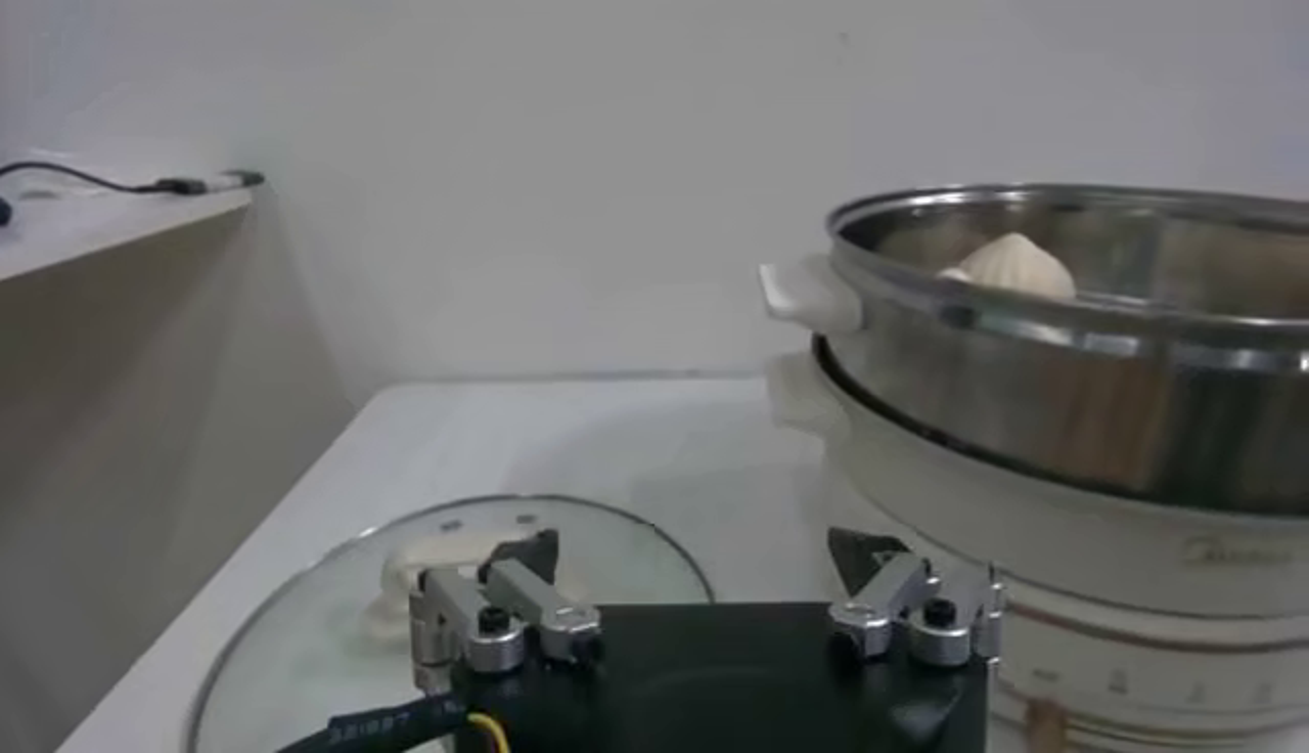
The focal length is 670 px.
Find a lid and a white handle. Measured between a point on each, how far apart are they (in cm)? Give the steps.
Lid: at (311, 661), depth ≈ 37.3 cm
White handle: at (810, 299), depth ≈ 33.3 cm
Difference across the image ≈ 33.4 cm
Depth difference = 37.3 - 33.3 = 4.0 cm
Total distance = √(difference across the image² + depth difference²) = √(33.4² + 4.0²) = 33.6 cm
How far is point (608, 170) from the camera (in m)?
0.628
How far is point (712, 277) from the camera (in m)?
0.668
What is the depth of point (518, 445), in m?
0.585
